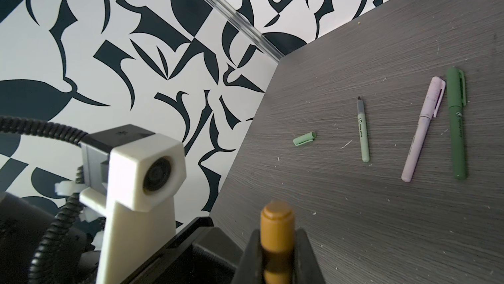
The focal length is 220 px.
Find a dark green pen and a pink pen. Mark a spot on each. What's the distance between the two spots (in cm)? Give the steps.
Dark green pen: pixel (456, 86), depth: about 27.0 cm
Pink pen: pixel (436, 86), depth: about 29.0 cm
Gap in the image plane: about 1.0 cm
Depth gap = 29.0 - 27.0 = 2.0 cm
Total distance = sqrt(gap in the image plane^2 + depth gap^2) = sqrt(1.0^2 + 2.0^2) = 2.2 cm
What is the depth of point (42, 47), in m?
0.548
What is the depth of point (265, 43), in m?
0.862
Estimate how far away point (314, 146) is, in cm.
43.8
